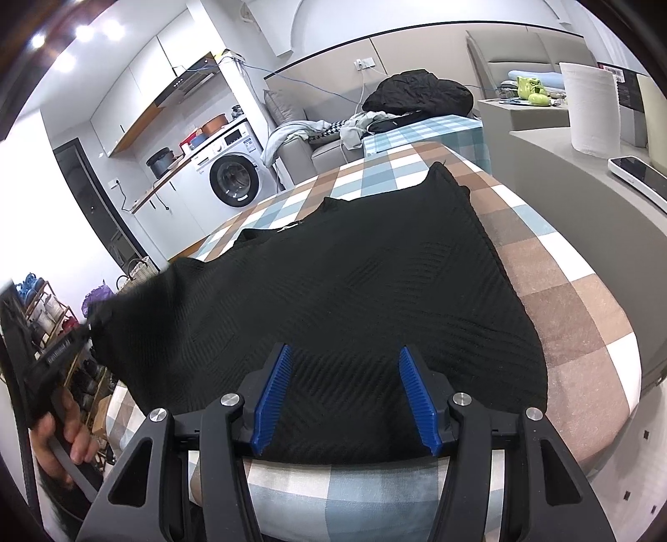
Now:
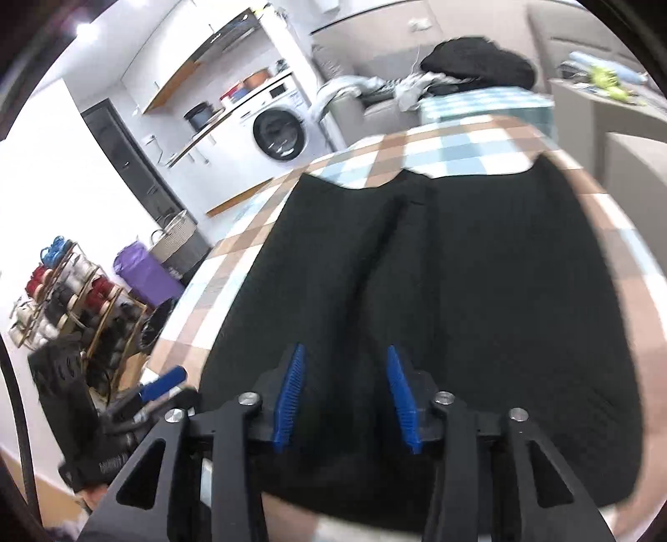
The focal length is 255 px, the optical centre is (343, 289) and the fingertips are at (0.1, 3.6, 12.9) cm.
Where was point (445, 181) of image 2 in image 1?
[356, 202]
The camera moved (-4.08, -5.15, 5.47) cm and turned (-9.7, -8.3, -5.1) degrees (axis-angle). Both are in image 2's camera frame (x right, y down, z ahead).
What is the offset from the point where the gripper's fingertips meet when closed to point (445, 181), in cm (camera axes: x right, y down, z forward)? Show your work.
Same point in image 1: (356, 202)
Lens distortion: too large to triangulate
Estimated depth ~ 27.4 cm
Right of the camera ~ 12.4 cm
Down from the camera ~ -13.1 cm
From the fingertips = (right, down, depth) - fingertips = (12.4, -13.1, 27.4) - (0.1, 3.6, 12.9) = (12.3, -16.7, 14.5) cm
Between the fingers? no
